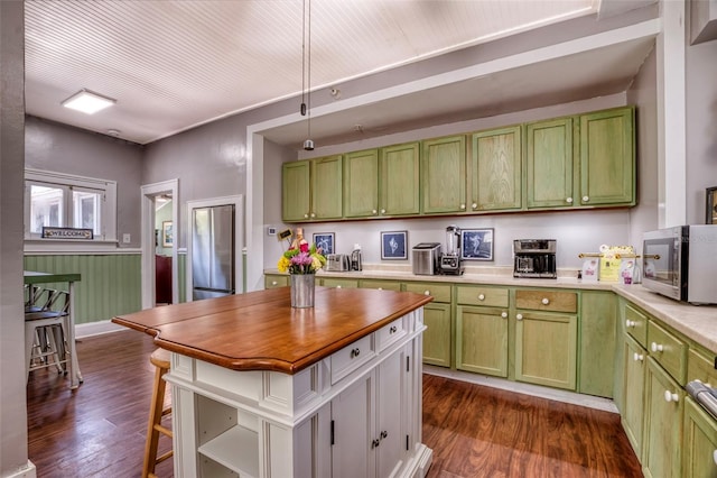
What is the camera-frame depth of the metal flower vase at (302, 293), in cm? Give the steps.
Edges: (302, 274), (302, 308)
True size across the view ≈ 17.1 cm
Size in pixels = 308 - 274 = 34 px
Focal length ≈ 330 px
Distance = focal length × true size / size in pixels = 330 × 17.1 / 34 = 166.0 cm
